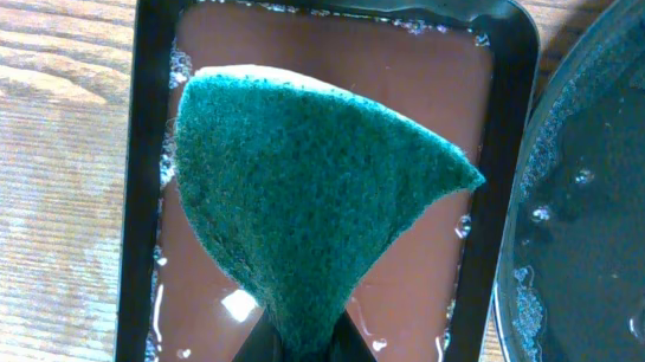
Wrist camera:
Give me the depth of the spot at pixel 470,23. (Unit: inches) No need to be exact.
Estimated at 8 inches.
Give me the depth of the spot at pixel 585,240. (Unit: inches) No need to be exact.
Estimated at 9 inches.
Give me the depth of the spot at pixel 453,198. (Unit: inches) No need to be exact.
Estimated at 9 inches.
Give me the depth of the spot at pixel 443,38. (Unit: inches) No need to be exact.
Estimated at 8 inches.
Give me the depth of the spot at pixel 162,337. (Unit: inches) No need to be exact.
Estimated at 9 inches.
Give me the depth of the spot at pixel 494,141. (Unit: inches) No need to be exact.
Estimated at 8 inches.
